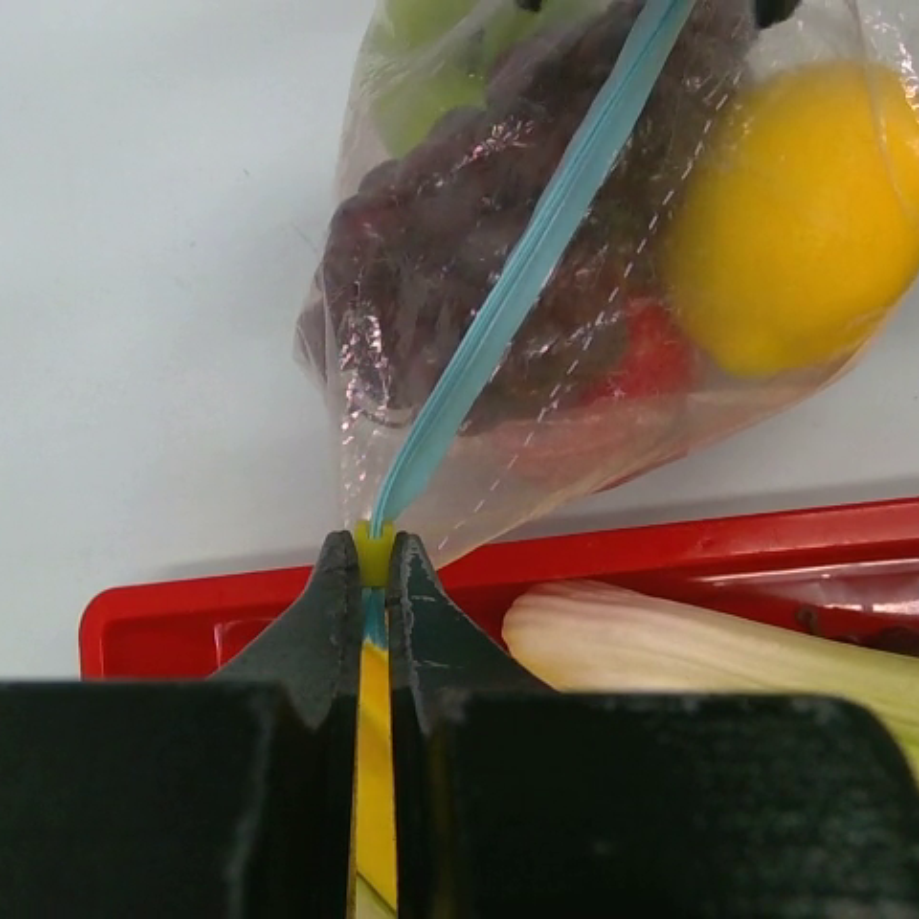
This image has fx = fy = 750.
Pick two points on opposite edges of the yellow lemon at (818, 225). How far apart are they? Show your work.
Physical size ≈ 6.4 cm
Edges: (704, 152), (908, 284)
Size in the image = √((908 - 704)² + (284 - 152)²) = 243 px
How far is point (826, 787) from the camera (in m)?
0.032
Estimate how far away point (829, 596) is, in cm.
28.4
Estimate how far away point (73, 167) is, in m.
0.447
